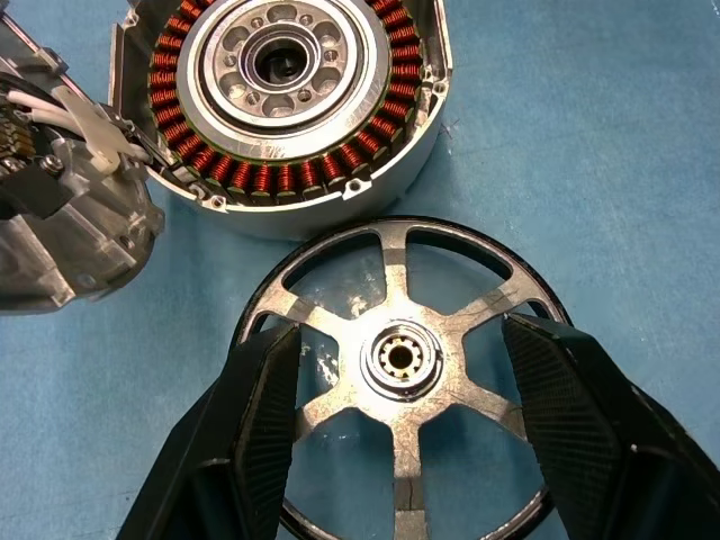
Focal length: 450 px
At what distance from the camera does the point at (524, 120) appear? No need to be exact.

14 centimetres

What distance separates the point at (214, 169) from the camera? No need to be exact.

12 centimetres

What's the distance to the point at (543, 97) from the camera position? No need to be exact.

14 centimetres

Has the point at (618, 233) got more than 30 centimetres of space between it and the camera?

no

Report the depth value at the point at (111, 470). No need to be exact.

13 centimetres

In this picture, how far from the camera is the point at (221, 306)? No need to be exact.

13 centimetres

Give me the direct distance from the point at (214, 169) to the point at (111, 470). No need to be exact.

9 centimetres

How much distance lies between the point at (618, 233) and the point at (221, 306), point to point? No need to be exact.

12 centimetres

